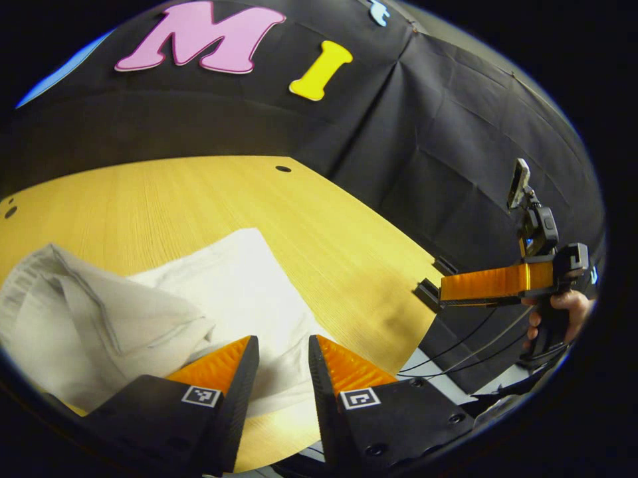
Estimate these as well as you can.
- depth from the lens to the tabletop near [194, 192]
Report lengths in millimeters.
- The range from the camera to the tabletop near [194, 192] is 386 mm.
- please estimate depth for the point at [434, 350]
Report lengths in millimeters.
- The depth of the point at [434, 350] is 1027 mm.
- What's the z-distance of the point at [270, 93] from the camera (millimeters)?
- The scene depth at the point at [270, 93] is 466 mm.
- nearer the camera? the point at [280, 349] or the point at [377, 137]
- Between the point at [280, 349] and the point at [377, 137], the lens is nearest to the point at [280, 349].
